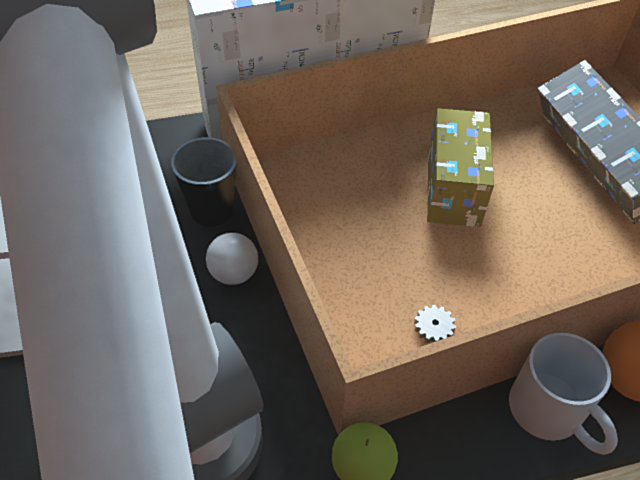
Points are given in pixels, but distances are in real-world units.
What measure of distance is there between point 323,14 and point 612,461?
56.0 cm

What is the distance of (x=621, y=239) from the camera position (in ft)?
2.734

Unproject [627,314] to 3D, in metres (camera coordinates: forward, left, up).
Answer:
(0.705, -0.309, -0.075)

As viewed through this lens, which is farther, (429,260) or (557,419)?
(429,260)

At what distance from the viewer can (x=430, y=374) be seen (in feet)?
2.085

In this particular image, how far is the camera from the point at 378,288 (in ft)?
2.569

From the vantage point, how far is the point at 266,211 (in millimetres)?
719

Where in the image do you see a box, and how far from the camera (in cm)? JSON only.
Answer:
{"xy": [459, 168], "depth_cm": 79.6}

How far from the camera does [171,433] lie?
314 millimetres

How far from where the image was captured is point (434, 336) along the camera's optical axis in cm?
73.5

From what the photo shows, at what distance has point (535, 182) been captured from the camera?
0.887m

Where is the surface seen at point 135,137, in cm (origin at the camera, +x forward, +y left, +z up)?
(41.0, 10.8, 6.0)

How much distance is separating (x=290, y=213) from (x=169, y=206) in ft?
1.289

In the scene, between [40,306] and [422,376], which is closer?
[40,306]

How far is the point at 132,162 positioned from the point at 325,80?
53.6 centimetres

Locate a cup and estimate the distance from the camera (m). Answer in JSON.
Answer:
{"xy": [206, 167], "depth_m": 0.832}

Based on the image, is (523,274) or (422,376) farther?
(523,274)

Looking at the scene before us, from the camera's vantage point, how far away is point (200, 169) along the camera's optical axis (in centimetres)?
83.1

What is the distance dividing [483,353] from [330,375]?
0.142 metres
